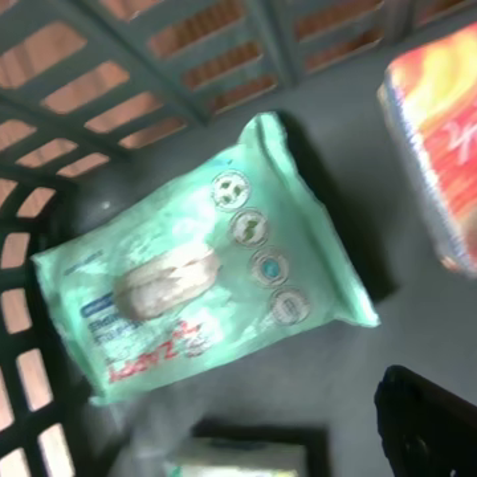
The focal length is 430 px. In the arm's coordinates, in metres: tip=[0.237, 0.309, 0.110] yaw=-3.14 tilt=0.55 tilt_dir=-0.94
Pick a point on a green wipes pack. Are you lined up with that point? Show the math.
Green wipes pack: at (212, 273)
Going straight down, the gripper lands at: (234, 329)
Gap right in the image ≈ -0.008 m
Gap up in the image ≈ 0.020 m
Image right, in the arm's axes = (cos(yaw), sin(yaw)) = (cos(-3.14), sin(-3.14)) = (-1.000, -0.002)
Image up, in the arm's axes = (-sin(yaw), cos(yaw)) = (0.002, -1.000)
Move = gap right × image right + gap up × image up = -0.008 × (-1.000, -0.002) + 0.020 × (0.002, -1.000) = (0.008, -0.020) m
Target = tip + move = (0.237, 0.309) + (0.008, -0.020) = (0.245, 0.289) m
Length of the move = √(0.008² + (-0.020)²) = 0.022 m
Lined up (within 0.02 m)? 0.022 ≥ 0.02, so no
